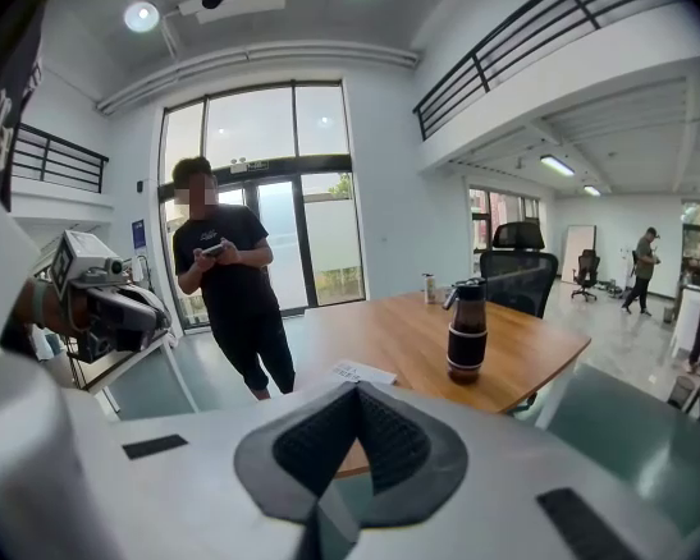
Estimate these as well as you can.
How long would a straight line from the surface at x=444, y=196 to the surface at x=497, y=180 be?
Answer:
183.2 cm.
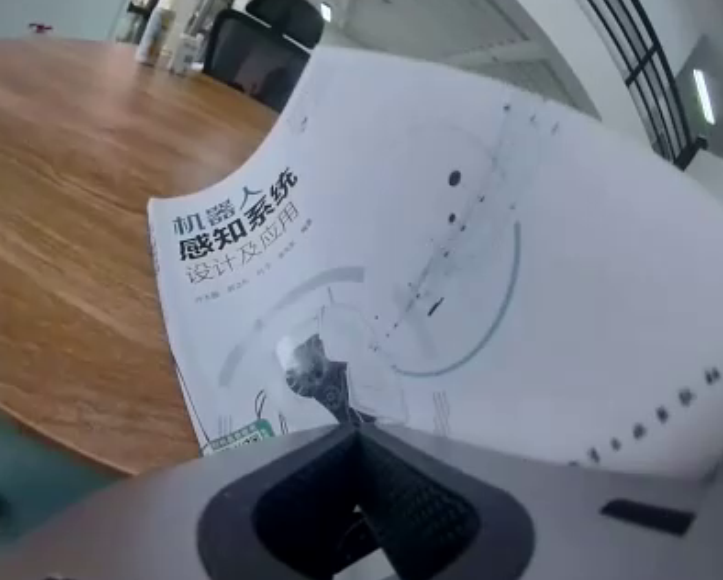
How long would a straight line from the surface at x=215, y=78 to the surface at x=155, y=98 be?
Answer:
81.9 cm.
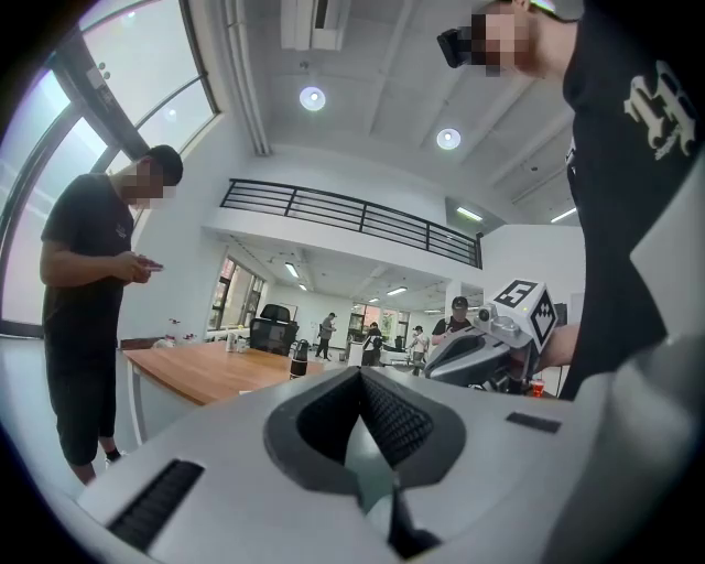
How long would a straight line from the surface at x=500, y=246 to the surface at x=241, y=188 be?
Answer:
591.2 cm.
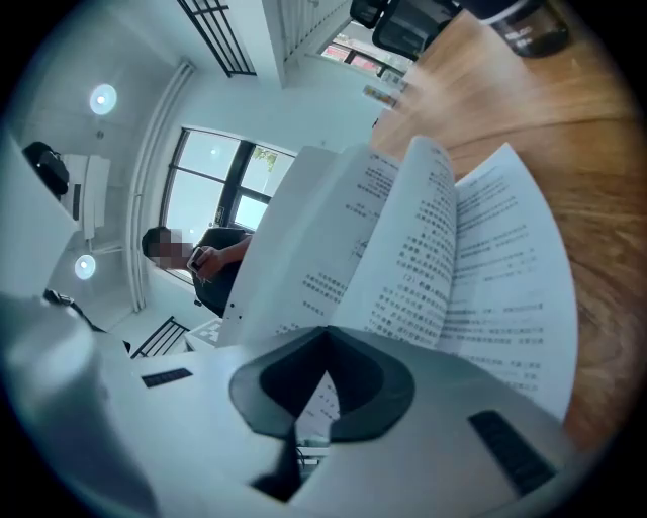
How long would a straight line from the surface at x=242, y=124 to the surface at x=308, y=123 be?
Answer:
126.8 cm.
